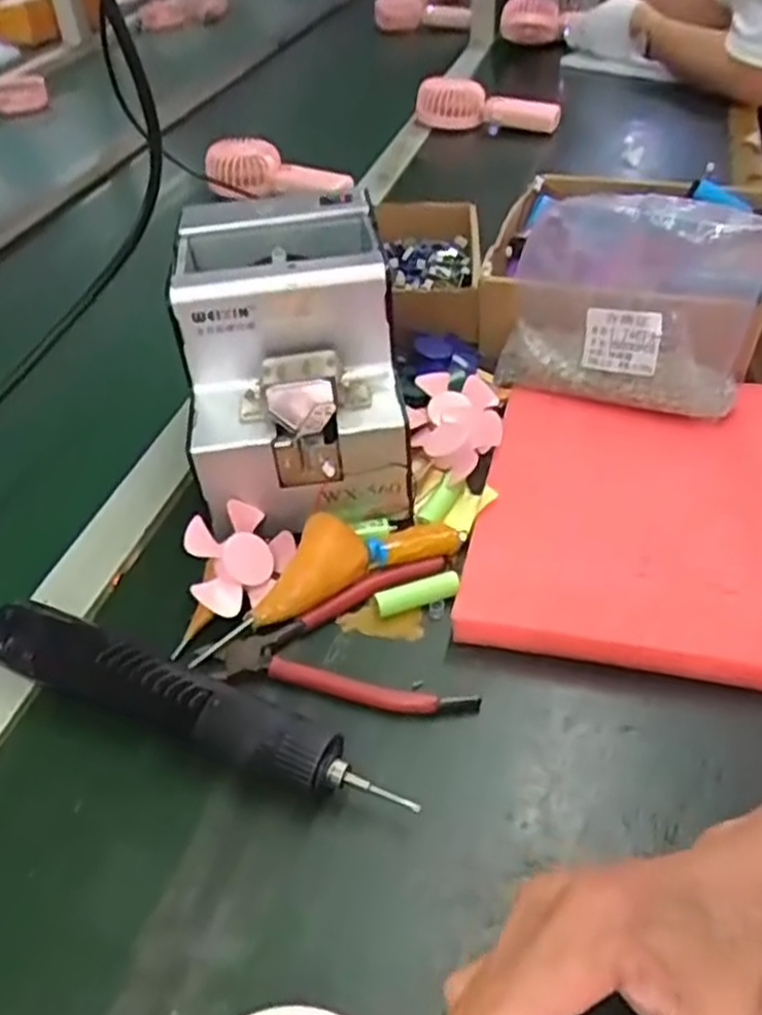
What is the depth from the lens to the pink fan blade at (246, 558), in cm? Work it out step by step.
Edge pixels: (262, 512), (196, 601)
Actual span parallel to the image plane: about 6.4 cm
Span in pixels = sqrt((262 - 196)^2 + (601 - 512)^2) = 111 px
Focal length: about 810 px
Distance = focal length * actual span / span in pixels = 810 * 6.4 / 111 = 46.7 cm
